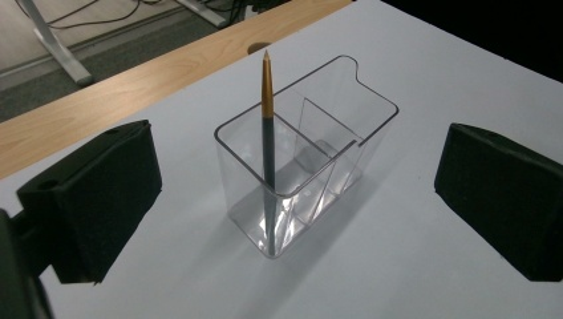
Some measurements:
the point at (102, 294) distance from lens:
20 cm
the point at (231, 299) range from camera:
21 cm
closer to camera (the pencil located at (267, 125) vs the point at (195, 254)):
The pencil located at (267, 125)
viewer distance to the point at (356, 270):
23 cm
